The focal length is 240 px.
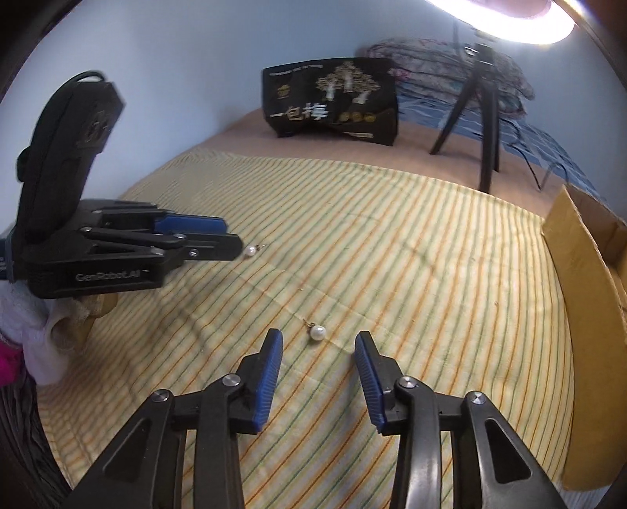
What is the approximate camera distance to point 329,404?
4.35 inches

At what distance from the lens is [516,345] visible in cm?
10.9

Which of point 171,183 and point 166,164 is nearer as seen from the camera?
point 171,183

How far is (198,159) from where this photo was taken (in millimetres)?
357

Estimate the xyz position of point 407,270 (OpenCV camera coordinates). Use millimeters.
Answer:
(64, -1, 160)

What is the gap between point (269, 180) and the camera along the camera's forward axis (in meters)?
0.267

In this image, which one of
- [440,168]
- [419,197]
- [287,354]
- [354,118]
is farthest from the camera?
[354,118]

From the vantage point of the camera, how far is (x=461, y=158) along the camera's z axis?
297 mm

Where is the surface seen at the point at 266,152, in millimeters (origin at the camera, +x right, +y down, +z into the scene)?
(-76, -189, 341)

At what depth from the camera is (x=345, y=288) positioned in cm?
15.7

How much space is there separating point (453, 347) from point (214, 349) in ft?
0.478

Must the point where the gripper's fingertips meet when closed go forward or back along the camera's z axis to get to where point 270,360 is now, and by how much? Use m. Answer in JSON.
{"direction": "back", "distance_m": 0.037}

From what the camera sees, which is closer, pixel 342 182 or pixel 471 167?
pixel 342 182

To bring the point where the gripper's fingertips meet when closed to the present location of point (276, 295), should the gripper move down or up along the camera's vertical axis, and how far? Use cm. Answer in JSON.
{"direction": "up", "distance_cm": 2.1}

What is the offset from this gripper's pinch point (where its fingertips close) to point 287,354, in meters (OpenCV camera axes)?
(-0.017, 0.010, 0.002)

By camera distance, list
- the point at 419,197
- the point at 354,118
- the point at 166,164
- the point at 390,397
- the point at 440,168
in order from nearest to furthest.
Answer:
the point at 390,397 < the point at 419,197 < the point at 440,168 < the point at 354,118 < the point at 166,164

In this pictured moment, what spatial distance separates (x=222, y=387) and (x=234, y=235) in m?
0.109

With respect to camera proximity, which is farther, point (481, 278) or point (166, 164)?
point (166, 164)

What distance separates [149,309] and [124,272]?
10.1cm

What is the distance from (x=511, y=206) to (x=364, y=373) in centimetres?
25.3

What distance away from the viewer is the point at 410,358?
0.121 meters

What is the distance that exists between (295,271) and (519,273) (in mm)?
182

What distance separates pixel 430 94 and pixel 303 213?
3.274 ft

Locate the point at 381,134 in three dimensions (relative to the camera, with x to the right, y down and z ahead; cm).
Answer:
(10.2, -21.3, 31.9)

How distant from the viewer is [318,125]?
0.341 meters

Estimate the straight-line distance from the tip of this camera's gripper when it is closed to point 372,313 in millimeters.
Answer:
38

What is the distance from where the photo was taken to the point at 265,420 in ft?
0.224
